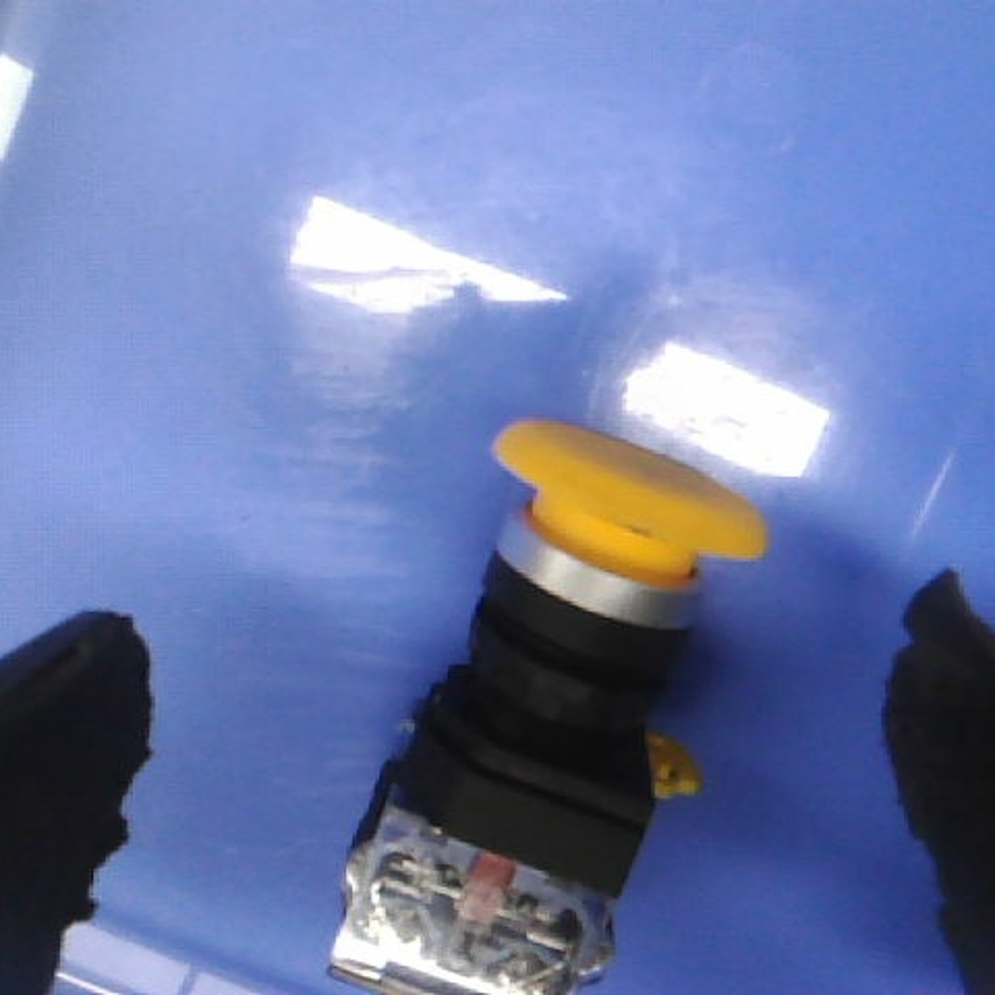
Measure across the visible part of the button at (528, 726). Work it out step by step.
Real span ≈ 4.1 cm
Edge pixels: (431, 692), (696, 787)
Span in pixels = √((696 − 431)² + (787 − 692)²) = 282 px
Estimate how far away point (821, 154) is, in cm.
14.9
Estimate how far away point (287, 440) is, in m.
0.155
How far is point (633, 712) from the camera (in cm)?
13.2
